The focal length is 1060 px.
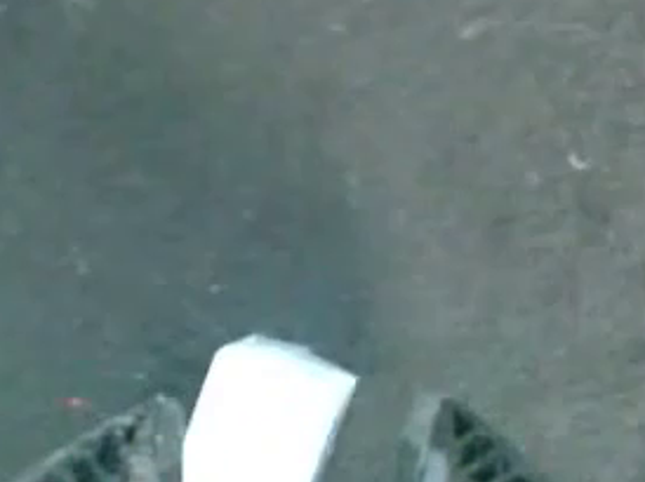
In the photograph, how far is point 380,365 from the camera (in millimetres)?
146

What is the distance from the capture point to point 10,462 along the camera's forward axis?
154mm

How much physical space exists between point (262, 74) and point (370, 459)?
55mm

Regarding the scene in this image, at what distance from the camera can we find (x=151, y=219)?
14.9 centimetres

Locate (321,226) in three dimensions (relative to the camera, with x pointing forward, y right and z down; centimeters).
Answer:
(14.6, 0.0, -0.2)

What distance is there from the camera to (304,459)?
134 mm

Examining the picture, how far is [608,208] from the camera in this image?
0.462 feet

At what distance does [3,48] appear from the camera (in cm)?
15.1

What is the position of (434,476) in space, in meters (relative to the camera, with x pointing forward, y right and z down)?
(0.115, 0.012, 0.026)

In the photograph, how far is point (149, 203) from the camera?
149 mm

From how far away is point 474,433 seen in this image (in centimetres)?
12.2

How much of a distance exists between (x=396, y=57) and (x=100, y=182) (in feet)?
0.147

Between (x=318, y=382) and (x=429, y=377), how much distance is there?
0.018 meters

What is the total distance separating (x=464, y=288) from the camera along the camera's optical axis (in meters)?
0.144

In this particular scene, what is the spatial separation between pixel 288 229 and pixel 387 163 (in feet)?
0.053

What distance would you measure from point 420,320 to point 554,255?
0.064 feet

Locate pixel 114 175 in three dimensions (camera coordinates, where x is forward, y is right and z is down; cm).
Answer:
(15.0, -3.0, -0.9)

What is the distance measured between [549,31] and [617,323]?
1.53 inches
